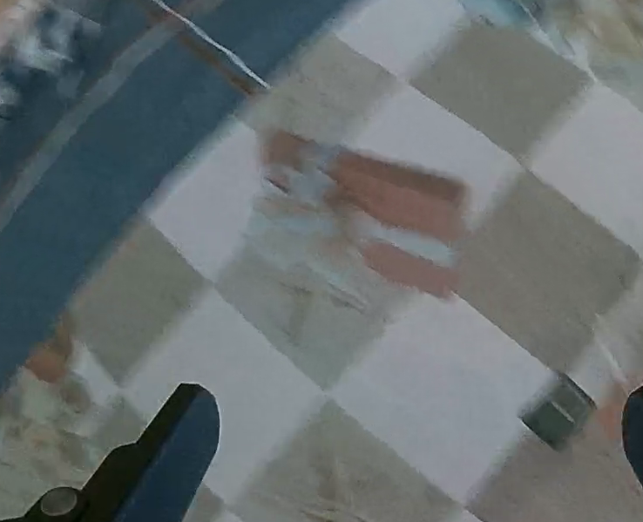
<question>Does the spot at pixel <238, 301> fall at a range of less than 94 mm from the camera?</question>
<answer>no</answer>
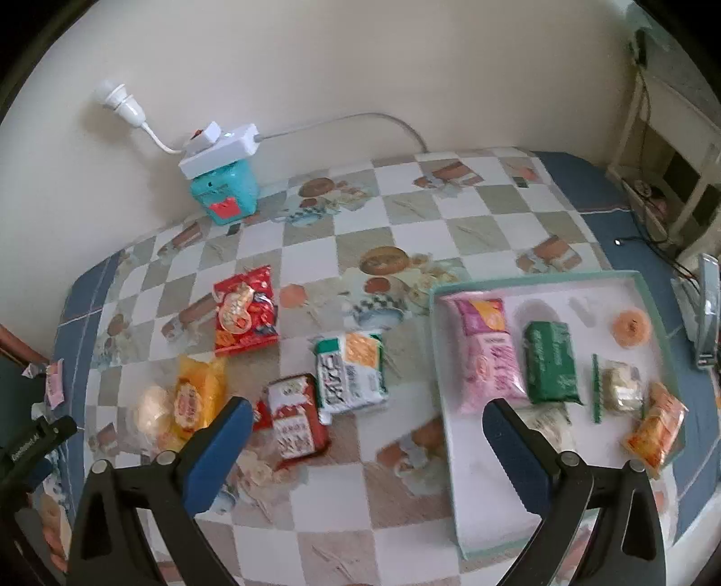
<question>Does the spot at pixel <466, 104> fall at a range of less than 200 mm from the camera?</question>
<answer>no</answer>
